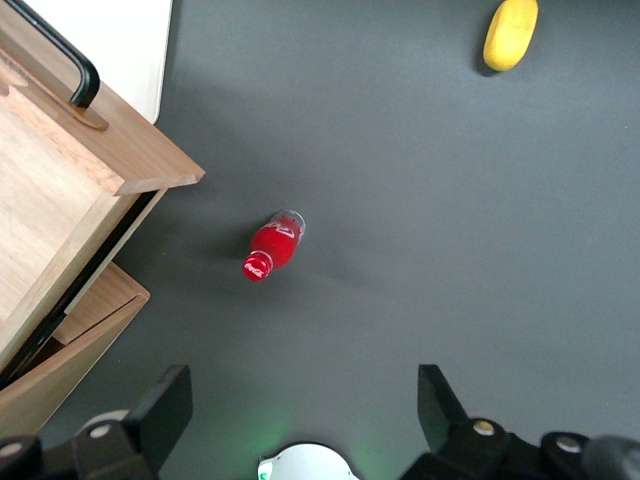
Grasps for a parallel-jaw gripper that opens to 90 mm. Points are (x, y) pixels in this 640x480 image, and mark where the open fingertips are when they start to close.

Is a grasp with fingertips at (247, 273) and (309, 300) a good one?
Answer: No

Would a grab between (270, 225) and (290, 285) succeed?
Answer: No

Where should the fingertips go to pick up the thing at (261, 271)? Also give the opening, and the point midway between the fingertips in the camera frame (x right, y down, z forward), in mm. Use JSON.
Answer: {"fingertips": [[243, 247], [280, 272]], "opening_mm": 50, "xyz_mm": [-69, 21, 425]}

